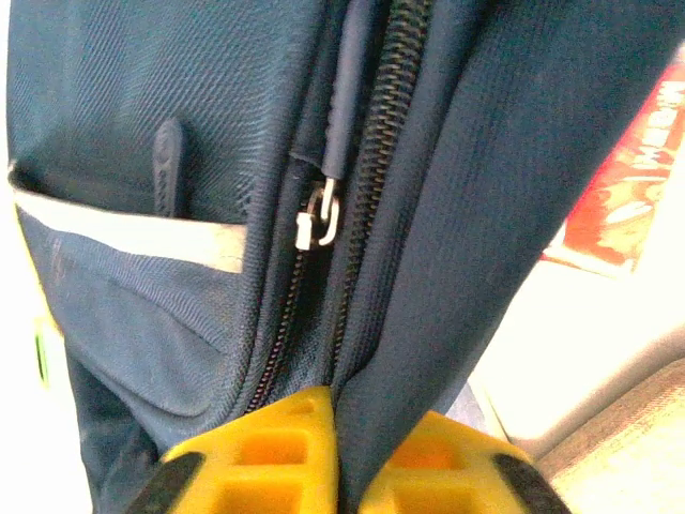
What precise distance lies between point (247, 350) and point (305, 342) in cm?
1.5

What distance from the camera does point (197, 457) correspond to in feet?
0.204

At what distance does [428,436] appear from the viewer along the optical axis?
70 mm

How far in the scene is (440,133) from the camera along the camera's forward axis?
0.064 m

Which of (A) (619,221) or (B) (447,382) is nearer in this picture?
(B) (447,382)

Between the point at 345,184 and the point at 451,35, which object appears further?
the point at 345,184

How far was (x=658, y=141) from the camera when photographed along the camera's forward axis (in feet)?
0.493

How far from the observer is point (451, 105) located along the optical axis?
0.063 meters

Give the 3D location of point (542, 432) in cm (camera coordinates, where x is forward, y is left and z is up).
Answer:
(19.6, -9.6, -8.3)

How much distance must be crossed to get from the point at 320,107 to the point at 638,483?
6.73 inches

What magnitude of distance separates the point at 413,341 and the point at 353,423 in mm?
17

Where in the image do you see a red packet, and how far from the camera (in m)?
[632, 182], 0.158 m

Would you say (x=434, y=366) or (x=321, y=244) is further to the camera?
(x=321, y=244)

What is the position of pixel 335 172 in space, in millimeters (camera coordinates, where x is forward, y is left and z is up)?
(81, 1, 16)

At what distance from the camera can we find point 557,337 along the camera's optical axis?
18.3 centimetres

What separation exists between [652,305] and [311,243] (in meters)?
0.150

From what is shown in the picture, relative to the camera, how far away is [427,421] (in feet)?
0.240

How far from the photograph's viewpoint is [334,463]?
6.2 centimetres
